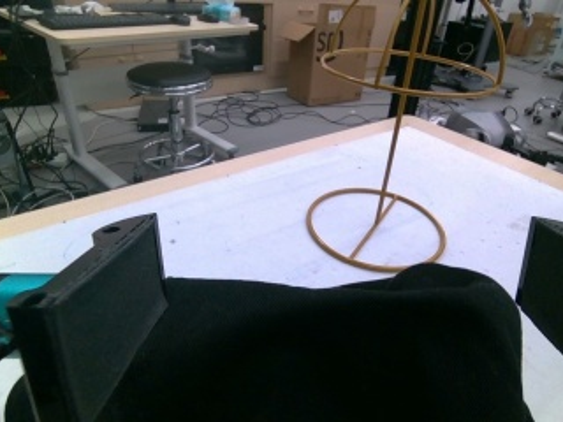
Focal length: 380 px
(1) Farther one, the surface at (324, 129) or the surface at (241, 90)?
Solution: the surface at (241, 90)
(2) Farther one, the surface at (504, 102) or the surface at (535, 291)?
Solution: the surface at (504, 102)
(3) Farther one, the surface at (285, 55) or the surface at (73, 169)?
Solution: the surface at (285, 55)
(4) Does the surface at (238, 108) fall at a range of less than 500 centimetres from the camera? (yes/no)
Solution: yes
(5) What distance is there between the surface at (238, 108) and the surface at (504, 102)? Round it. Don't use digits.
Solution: two hundred twenty-three centimetres
